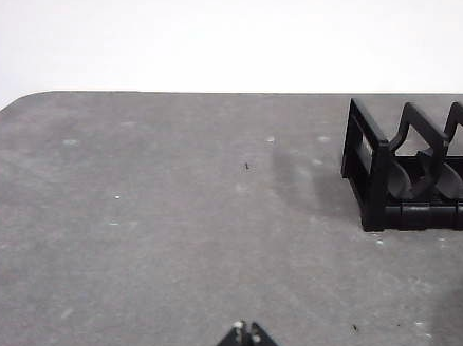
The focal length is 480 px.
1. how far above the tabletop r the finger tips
116 mm
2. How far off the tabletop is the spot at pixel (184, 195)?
0 mm
